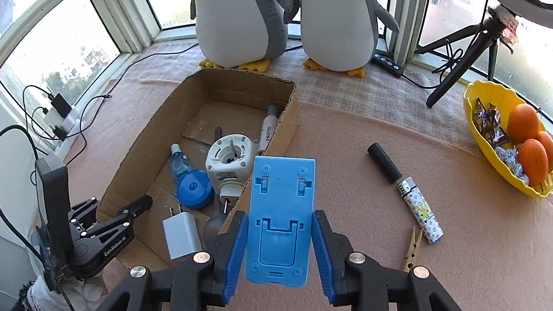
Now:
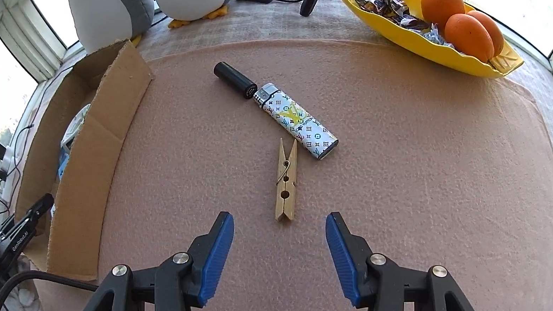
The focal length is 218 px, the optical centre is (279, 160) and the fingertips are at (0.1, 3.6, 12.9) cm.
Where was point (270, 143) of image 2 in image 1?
[404, 226]
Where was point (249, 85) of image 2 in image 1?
[398, 175]
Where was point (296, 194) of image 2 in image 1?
[412, 265]
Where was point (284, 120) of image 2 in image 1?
[417, 212]
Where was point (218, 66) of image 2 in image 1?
[373, 146]
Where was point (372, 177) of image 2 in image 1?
[453, 261]
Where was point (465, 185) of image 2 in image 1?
[498, 274]
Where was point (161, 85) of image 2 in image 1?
[308, 136]
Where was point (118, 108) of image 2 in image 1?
[278, 152]
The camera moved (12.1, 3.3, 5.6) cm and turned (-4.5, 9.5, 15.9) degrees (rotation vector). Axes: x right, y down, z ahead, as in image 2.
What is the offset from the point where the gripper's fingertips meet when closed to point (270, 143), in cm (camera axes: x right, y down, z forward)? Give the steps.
In image 1: (404, 226)
Lens distortion: too large to triangulate
Depth: about 17.3 cm
Right of the camera = (x - centre x) * depth / focal length = (270 - 279) * 17.3 / 218 = -0.7 cm
Down from the camera = (y - centre y) * depth / focal length = (143 - 160) * 17.3 / 218 = -1.3 cm
From the fingertips = (right, down, depth) - fingertips = (-0.7, -1.3, 17.3) - (0.1, 3.6, 12.9) = (-0.8, -4.9, 4.4) cm
Between the fingers? no
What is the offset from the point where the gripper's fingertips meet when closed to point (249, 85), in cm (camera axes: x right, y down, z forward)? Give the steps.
In image 1: (398, 175)
Lens distortion: too large to triangulate
Depth: about 18.2 cm
Right of the camera: about -2.6 cm
Down from the camera: about -6.6 cm
From the fingertips = (right, down, depth) - fingertips = (-2.6, -6.6, 18.2) - (0.1, 3.6, 12.9) = (-2.7, -10.2, 5.3) cm
Between the fingers? no
